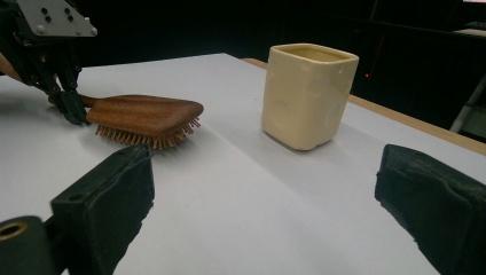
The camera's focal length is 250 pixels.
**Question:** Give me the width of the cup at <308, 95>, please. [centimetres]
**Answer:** Something like 9.6 centimetres.

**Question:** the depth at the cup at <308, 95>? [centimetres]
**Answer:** About 25.9 centimetres from the camera.

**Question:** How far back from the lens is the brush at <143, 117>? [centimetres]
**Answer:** The camera is 26.5 centimetres from the brush at <143, 117>.

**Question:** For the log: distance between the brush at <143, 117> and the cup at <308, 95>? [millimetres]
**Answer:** I get 176 millimetres.

